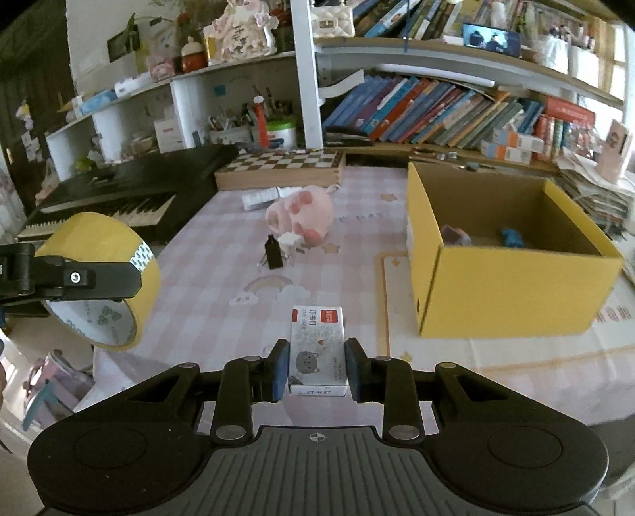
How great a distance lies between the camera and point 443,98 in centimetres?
62.0

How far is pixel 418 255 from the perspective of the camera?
1.048 feet

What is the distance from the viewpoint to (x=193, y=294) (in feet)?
1.23

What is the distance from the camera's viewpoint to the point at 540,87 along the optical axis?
1.946 feet

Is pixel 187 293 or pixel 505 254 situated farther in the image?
pixel 187 293

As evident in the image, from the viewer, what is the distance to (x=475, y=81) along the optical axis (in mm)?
560

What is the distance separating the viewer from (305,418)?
0.899 ft

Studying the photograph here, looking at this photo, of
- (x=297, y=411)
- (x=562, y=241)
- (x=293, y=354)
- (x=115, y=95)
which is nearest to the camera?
(x=293, y=354)

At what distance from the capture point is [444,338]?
0.950 feet

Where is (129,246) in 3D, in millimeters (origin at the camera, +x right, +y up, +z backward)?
(-110, 16, -146)

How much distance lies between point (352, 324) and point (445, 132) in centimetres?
64.4

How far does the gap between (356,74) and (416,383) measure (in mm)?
723

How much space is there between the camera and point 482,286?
0.24 m

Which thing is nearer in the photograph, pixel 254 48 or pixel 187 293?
pixel 187 293

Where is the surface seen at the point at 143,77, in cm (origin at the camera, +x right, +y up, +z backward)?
(-57.2, 64.0, -67.5)

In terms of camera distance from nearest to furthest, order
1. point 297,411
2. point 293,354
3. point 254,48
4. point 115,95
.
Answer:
point 293,354
point 297,411
point 254,48
point 115,95

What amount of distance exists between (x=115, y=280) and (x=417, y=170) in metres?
0.38

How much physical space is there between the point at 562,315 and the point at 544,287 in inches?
2.58

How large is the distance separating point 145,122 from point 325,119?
31.54 inches

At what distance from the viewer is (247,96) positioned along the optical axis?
2.800ft

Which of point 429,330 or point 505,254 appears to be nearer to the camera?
point 505,254

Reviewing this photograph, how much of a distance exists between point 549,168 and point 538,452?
2.914 ft

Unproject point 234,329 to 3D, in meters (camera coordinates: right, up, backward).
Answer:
(-0.096, -0.063, -0.323)
